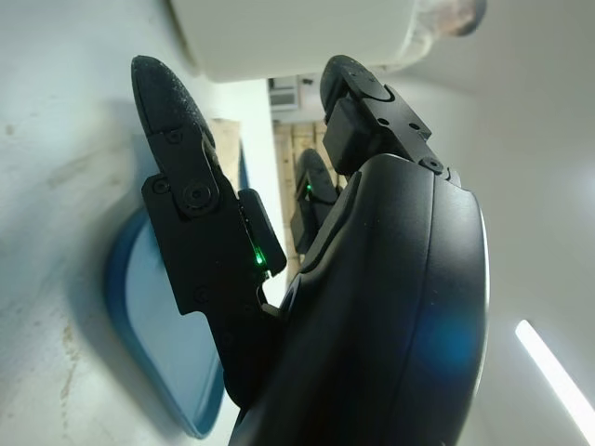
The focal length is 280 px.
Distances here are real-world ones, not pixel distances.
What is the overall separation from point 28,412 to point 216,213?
4.11 inches

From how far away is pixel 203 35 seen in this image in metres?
0.202

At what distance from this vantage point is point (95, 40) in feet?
0.427

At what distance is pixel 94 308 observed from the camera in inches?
4.99

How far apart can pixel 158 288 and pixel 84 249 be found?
5.2cm

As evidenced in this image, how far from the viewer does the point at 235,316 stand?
2.71 inches

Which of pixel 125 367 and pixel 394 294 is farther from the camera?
pixel 125 367

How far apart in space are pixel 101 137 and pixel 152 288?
0.274 feet

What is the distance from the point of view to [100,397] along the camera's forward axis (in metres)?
0.129

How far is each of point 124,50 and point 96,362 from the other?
159 mm

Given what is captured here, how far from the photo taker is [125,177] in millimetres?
149

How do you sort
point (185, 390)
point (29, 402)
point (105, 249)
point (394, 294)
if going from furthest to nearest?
point (185, 390), point (105, 249), point (29, 402), point (394, 294)

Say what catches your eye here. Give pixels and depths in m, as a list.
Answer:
- tray (159,308): 0.164 m

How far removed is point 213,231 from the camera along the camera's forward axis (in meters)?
0.072

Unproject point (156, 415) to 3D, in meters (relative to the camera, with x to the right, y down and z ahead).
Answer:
(-0.081, 0.123, 0.172)

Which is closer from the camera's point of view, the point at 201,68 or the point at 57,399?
the point at 57,399

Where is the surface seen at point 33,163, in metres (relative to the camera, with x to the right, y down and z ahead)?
(-0.094, -0.020, 0.101)

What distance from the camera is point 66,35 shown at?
11.5cm
